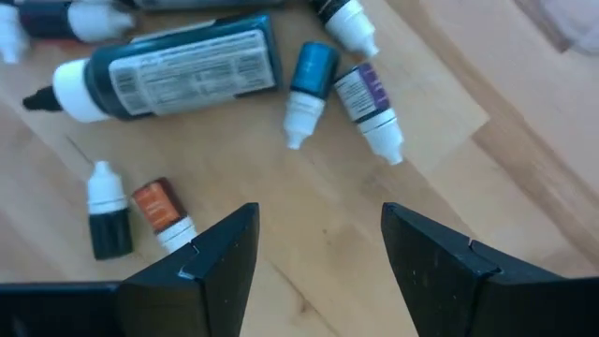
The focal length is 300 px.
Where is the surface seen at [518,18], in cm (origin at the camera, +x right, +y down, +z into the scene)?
(10.6, -7.2, 14.5)

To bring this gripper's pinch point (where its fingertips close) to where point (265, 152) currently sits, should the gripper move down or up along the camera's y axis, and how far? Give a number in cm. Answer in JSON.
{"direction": "up", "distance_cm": 2.7}

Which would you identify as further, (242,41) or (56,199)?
(56,199)

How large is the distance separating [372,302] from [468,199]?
0.240ft

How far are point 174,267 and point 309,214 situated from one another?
100 mm

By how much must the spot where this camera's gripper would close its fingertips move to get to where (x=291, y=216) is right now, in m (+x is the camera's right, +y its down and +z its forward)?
(-0.014, 0.007, 0.050)

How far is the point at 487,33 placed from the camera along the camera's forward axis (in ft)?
0.481

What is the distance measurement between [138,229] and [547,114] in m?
0.218

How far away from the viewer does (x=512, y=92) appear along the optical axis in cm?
14.9

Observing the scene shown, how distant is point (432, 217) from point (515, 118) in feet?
0.208

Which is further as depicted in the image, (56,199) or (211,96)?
(56,199)

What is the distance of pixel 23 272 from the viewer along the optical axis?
0.552 feet

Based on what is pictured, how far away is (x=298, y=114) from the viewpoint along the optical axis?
0.140m

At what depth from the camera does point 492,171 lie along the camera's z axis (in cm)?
15.3

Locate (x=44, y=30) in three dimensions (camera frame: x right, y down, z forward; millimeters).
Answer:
(-121, -66, 144)

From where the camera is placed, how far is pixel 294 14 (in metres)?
0.150

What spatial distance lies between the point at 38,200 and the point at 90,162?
0.121ft

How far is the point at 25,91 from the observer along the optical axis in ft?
0.523

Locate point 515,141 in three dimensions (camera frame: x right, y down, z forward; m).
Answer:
(0.108, -0.013, 0.151)

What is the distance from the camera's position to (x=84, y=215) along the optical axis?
164 millimetres

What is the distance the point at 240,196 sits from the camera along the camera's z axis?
0.523 feet

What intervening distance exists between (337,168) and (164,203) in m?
0.086

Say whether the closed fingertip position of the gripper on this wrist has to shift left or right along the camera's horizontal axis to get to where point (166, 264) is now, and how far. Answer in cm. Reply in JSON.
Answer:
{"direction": "left", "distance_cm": 3.9}

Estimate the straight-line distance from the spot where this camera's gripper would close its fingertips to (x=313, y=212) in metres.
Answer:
0.049

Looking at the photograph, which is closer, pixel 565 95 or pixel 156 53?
pixel 156 53
